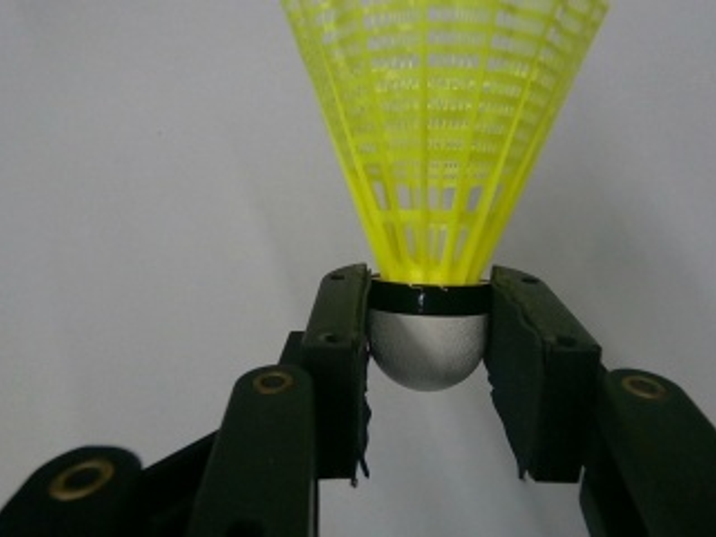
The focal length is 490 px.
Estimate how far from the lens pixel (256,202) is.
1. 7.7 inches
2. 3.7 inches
1

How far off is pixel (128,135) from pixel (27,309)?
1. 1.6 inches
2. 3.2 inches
2

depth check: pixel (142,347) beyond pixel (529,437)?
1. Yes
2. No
1

